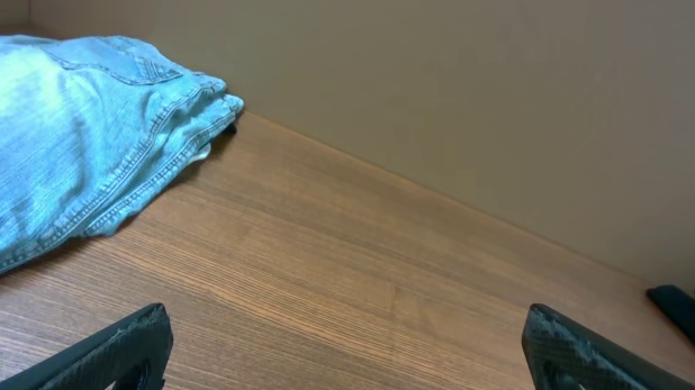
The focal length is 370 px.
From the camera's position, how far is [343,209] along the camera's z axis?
18.72 inches

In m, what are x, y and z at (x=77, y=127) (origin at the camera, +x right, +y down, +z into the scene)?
(-0.237, -0.059, 0.319)

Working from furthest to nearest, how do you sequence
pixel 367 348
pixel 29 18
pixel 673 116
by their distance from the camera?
pixel 29 18, pixel 673 116, pixel 367 348

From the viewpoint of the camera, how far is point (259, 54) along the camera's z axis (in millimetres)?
560

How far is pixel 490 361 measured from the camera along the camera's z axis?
35.2 centimetres

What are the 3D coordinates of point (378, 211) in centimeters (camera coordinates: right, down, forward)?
(4.3, 2.3, 50.4)

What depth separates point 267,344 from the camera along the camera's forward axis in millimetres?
275

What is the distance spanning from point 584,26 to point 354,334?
49.1 cm

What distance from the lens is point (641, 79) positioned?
0.500m

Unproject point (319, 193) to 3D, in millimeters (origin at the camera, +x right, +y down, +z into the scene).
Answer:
(-36, -2, 485)

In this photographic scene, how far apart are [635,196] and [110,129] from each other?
745mm

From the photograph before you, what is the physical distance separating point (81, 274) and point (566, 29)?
1.979ft

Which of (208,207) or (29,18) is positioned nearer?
(208,207)

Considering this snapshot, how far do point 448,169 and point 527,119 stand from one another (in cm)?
14.2

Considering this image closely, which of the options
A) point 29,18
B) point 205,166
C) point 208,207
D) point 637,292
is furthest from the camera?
point 637,292

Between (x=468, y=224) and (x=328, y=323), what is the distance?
350 millimetres

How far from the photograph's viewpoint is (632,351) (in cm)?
46.8

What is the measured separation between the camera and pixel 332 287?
351 mm

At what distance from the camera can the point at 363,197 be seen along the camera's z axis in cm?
52.2

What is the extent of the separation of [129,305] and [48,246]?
2.71 inches

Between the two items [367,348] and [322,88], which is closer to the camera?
[367,348]

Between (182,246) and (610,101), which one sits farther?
(610,101)

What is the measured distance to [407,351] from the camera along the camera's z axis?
1.059ft
